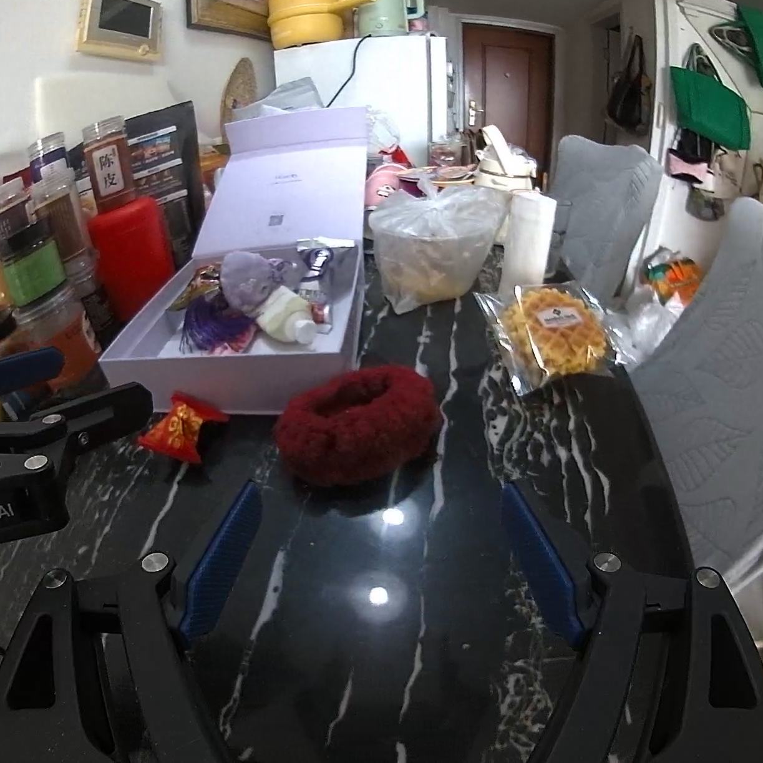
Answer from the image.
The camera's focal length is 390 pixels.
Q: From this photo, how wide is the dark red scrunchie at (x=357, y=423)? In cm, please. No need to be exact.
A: 7 cm.
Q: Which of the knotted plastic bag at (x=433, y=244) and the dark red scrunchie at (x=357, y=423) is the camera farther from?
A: The knotted plastic bag.
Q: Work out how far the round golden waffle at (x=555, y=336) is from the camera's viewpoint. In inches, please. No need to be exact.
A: 11 in.
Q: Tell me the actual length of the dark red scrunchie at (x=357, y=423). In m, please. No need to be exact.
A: 0.11 m.
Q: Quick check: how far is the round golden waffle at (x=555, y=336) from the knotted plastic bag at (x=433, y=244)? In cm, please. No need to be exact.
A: 15 cm.
